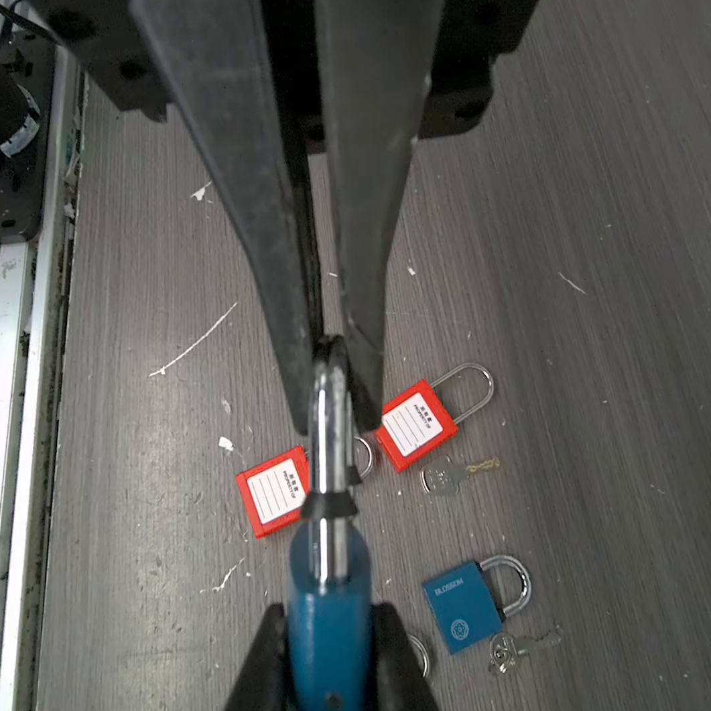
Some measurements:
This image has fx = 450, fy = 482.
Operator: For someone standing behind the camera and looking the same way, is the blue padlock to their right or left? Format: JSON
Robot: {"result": "right"}
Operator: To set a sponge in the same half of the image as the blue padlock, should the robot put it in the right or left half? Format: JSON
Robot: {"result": "right"}
